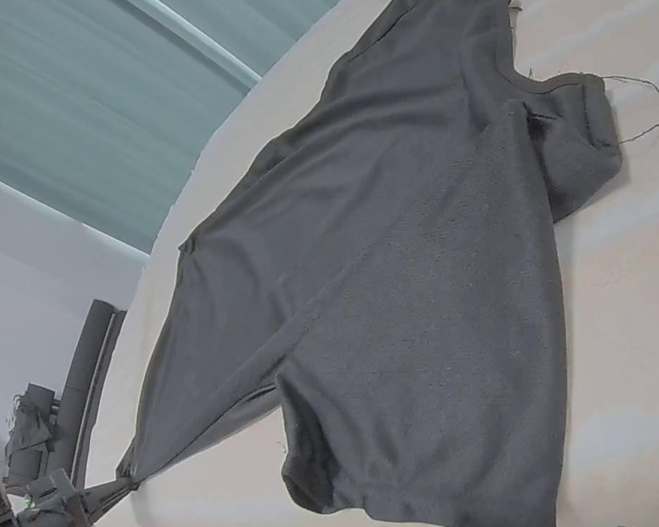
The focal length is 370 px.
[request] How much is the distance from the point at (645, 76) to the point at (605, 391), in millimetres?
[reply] Approximately 164 mm.
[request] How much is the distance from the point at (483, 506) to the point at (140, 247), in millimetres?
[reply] Approximately 2929 mm.
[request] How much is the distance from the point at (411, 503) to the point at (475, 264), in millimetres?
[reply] Approximately 106 mm.
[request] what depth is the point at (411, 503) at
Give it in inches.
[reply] Approximately 4.9 in.
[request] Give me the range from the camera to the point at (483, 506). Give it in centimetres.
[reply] Approximately 10.3 cm.
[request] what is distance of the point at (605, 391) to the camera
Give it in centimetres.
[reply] Approximately 9.0 cm.
